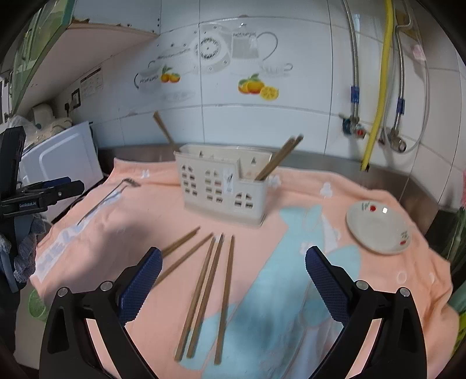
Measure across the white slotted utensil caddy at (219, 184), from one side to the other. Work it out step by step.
True size ≈ 15.3 cm
Edges: (216, 217), (224, 146)
Size in the image = sqrt((224 - 216)^2 + (217 - 146)^2) = 71 px
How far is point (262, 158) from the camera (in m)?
0.34
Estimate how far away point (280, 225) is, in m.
0.37
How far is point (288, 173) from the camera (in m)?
0.44
